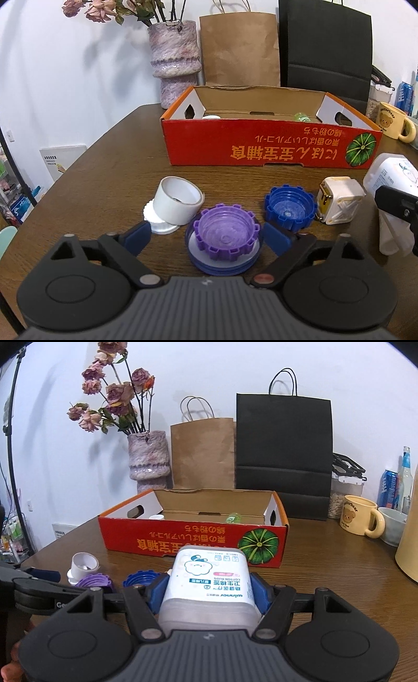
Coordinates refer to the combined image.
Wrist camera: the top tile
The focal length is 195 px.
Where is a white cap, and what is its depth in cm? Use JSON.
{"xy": [156, 224], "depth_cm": 17.5}
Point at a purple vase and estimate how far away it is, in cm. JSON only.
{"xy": [174, 60], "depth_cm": 40.1}
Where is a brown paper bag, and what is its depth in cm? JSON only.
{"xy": [239, 50], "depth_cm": 41.7}
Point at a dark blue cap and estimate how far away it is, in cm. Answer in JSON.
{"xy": [288, 208], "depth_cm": 18.6}
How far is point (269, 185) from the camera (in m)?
0.23
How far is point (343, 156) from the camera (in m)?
0.23
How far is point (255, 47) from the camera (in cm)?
40.4
